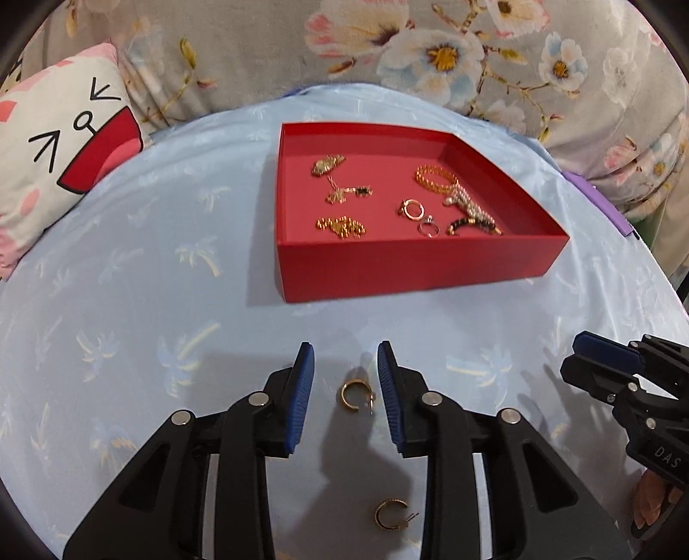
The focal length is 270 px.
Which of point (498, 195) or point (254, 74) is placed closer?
point (498, 195)

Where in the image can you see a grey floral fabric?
(431, 48)

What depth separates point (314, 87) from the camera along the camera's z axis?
1.326 ft

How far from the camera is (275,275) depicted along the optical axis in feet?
0.59

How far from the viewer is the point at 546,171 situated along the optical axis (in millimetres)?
424

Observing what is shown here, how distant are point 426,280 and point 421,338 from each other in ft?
0.13

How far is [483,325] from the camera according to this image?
0.539 ft

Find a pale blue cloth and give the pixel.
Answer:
(129, 267)

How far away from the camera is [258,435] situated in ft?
0.21

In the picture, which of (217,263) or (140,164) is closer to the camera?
(217,263)

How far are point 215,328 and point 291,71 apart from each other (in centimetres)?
47.5

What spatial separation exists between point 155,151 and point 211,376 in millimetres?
371

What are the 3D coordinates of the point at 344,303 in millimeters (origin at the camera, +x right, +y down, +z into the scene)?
(0, 15, 169)

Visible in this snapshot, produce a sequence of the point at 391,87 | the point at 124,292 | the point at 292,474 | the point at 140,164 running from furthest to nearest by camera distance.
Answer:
the point at 391,87
the point at 140,164
the point at 124,292
the point at 292,474

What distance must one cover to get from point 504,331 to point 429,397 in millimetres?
122

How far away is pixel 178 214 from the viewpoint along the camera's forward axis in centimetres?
22.4

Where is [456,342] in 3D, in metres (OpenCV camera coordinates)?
(0.071, 0.040, 0.154)

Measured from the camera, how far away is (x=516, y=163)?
383 millimetres

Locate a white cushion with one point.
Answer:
[65, 151]

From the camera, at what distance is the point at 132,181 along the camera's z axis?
0.27 metres
